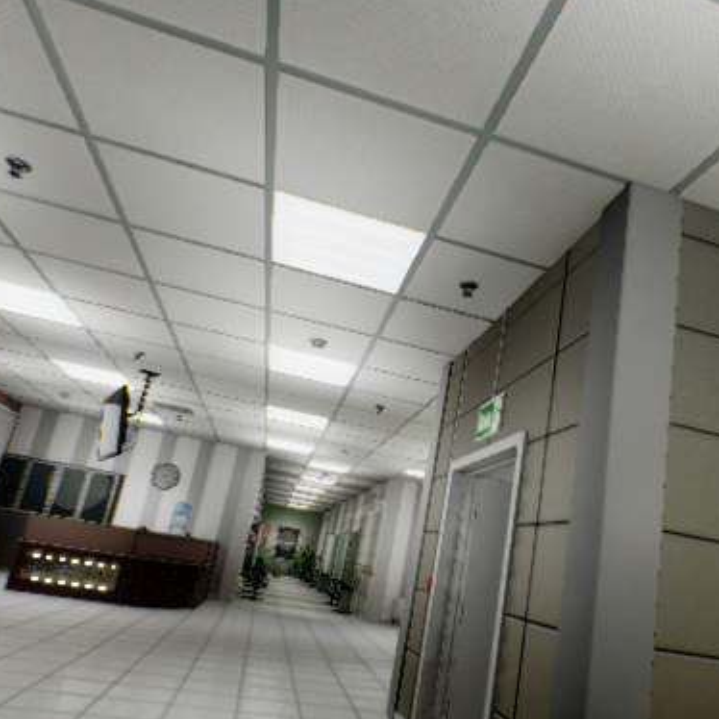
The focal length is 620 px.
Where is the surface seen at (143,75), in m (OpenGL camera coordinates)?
(-0.99, 1.31, -3.18)

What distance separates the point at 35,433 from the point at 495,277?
12360 mm

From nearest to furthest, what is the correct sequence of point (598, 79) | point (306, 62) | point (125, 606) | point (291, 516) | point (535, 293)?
point (598, 79) < point (306, 62) < point (535, 293) < point (125, 606) < point (291, 516)

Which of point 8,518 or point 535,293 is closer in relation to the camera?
point 535,293

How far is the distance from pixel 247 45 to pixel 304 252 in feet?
5.89

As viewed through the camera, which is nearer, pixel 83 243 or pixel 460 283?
pixel 460 283

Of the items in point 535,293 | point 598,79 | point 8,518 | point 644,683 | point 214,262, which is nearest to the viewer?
point 644,683

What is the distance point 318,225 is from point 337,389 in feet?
12.9

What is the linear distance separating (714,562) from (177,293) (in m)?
4.79

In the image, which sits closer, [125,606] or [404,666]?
[404,666]

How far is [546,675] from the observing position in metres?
2.66

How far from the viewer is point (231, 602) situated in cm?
1308

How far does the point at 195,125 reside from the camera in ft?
11.3

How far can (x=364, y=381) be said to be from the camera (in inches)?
287

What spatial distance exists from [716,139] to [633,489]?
1586 millimetres

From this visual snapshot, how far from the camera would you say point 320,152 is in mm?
3402

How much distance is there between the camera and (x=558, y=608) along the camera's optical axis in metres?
2.71

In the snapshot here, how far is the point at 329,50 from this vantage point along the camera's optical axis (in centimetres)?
274

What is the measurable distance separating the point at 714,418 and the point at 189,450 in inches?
498

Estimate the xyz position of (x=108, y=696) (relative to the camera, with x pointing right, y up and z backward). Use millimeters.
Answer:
(-1856, -2551, -4699)

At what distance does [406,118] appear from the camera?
300cm

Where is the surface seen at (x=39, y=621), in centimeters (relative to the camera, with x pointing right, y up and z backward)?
(-369, -311, -751)

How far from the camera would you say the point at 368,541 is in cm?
1592
